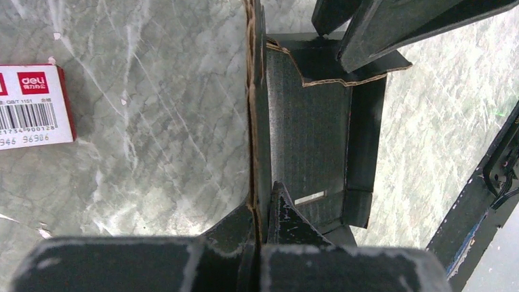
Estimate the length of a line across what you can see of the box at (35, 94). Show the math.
Physical size: about 3.8 cm
Edges: (35, 65), (36, 145)
Apparent size = sqrt((36 - 35)^2 + (145 - 65)^2) = 80 px
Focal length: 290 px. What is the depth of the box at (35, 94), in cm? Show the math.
Distance = focal length * physical size / apparent size = 290 * 3.8 / 80 = 13.8 cm
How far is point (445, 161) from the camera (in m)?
0.322
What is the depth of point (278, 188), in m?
0.132
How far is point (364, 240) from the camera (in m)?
0.285
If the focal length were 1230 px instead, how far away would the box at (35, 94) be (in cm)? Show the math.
Distance = focal length * physical size / apparent size = 1230 * 3.8 / 80 = 58.4 cm
